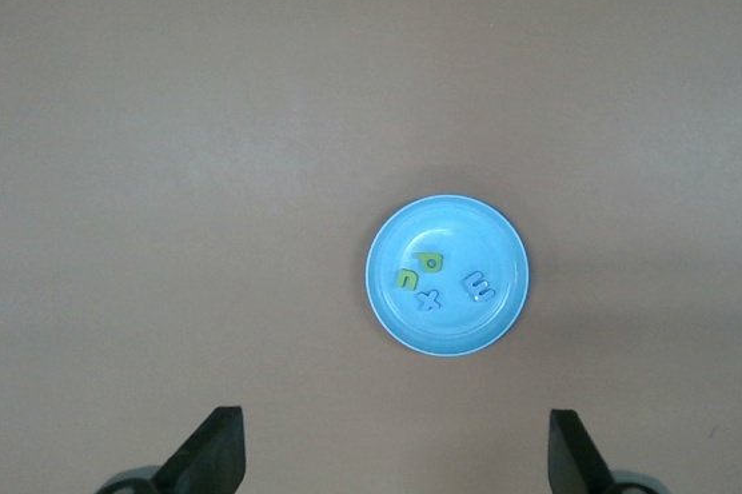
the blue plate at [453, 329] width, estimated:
0.201 meters.
